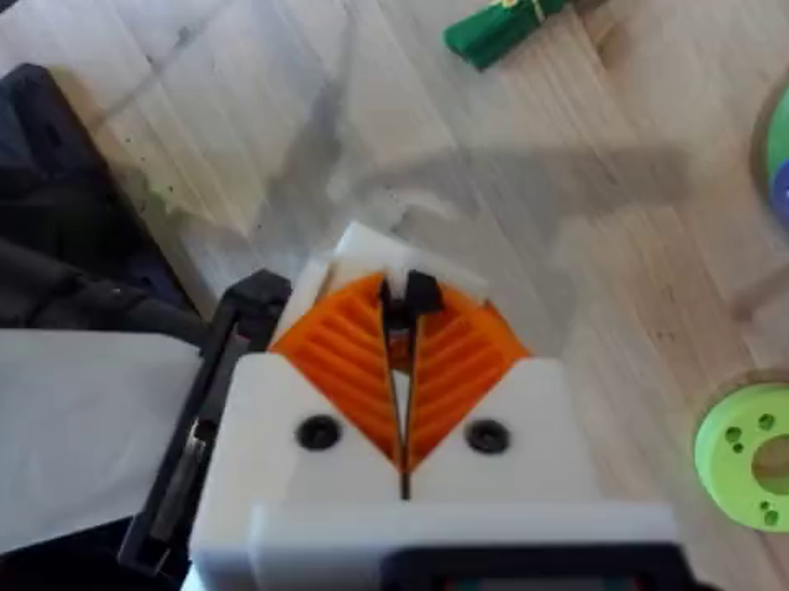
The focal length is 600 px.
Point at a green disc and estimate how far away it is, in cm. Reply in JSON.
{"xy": [786, 501], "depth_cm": 35.2}
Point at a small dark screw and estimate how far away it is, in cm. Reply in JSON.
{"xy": [319, 434], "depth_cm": 13.9}
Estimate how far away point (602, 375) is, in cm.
37.4
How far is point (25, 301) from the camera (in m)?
0.21
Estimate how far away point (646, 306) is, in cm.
36.5
